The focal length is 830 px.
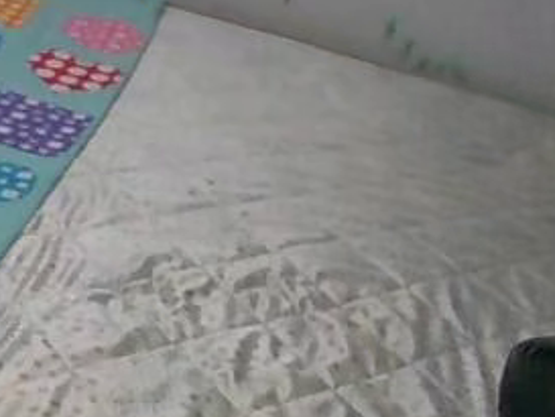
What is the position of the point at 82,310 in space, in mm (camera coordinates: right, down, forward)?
(-166, 86, 682)

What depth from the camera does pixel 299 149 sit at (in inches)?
42.82

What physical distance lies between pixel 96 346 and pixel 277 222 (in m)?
0.31

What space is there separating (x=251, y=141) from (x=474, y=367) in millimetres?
436

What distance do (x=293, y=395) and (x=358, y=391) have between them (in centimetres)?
6.2

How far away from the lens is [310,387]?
2.226 feet

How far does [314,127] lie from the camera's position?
3.838ft

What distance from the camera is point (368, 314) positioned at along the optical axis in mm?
799

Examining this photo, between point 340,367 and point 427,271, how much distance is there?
229 millimetres

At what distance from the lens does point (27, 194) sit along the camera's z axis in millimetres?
812

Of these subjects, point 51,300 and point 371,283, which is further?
point 371,283

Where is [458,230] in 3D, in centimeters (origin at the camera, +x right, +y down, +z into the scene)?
(21.0, 3.0, 101.2)

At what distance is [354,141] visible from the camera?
3.822 ft

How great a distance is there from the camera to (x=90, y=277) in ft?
2.38

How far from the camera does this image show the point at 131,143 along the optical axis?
3.202ft

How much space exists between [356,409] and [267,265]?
0.20m

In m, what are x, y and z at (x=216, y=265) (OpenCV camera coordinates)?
(-0.061, 0.056, 0.798)

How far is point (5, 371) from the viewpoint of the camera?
0.59 meters

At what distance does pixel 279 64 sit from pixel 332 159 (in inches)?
12.79
